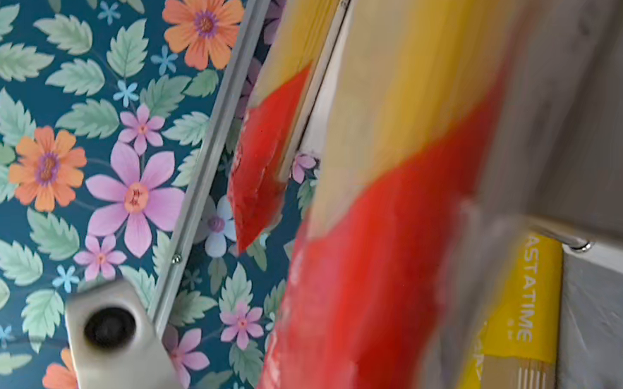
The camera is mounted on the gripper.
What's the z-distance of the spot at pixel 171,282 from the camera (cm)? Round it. 66
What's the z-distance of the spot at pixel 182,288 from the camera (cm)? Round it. 70
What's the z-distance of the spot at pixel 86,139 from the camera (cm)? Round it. 65
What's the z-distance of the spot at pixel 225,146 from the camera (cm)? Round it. 70
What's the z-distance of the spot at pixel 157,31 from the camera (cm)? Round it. 67
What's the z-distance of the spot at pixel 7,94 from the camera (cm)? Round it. 62
